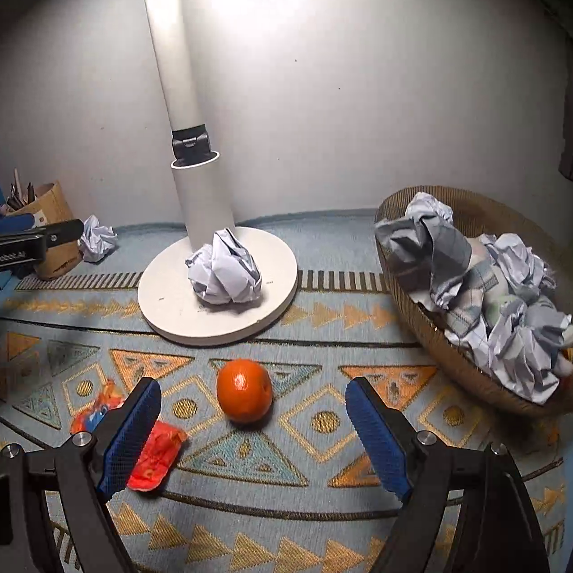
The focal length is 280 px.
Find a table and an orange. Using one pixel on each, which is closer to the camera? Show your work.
Table: at (293, 506), depth ≈ 13.6 cm
Orange: at (245, 391), depth ≈ 15.9 cm
Comparison: 13.6 < 15.9
Answer: table
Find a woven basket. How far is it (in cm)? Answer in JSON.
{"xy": [451, 361], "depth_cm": 12.6}
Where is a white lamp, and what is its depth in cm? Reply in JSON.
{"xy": [218, 325], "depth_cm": 22.0}
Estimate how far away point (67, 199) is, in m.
0.336
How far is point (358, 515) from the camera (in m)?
0.125
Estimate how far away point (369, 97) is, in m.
0.200
